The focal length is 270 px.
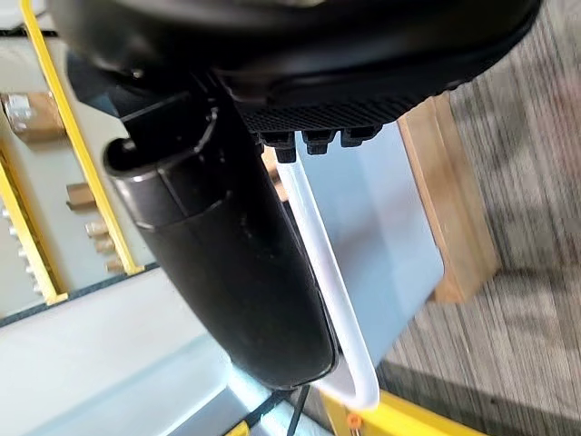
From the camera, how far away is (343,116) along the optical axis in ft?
0.230

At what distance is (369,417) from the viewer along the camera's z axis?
843mm

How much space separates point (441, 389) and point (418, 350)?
5.01 inches

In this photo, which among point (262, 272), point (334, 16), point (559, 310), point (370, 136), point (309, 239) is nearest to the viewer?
point (334, 16)

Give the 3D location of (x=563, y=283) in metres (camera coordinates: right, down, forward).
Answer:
(0.534, 0.112, 0.524)

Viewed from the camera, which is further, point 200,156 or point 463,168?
point 463,168

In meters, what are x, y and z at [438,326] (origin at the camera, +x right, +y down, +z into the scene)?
(0.426, 0.285, 0.775)

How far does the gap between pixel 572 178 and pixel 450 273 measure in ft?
0.838

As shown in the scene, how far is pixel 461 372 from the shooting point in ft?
2.500

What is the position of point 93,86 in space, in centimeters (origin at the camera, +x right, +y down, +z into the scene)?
(-3.5, -2.5, 4.9)

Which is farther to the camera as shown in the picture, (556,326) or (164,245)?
(556,326)

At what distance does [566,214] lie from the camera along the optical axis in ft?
1.592

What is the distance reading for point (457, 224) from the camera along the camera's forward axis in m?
0.563

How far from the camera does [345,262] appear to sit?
36.8 cm

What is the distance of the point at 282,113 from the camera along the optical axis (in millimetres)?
66

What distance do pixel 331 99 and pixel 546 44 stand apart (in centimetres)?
61.0

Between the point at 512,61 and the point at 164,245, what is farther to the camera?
the point at 512,61

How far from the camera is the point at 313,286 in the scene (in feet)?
0.266

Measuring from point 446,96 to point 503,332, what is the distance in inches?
22.04

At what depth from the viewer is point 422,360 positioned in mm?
860

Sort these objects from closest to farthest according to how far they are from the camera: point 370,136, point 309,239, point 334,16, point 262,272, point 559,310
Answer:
1. point 334,16
2. point 262,272
3. point 370,136
4. point 309,239
5. point 559,310

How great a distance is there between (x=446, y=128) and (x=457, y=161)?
75 millimetres

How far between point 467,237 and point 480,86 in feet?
0.966
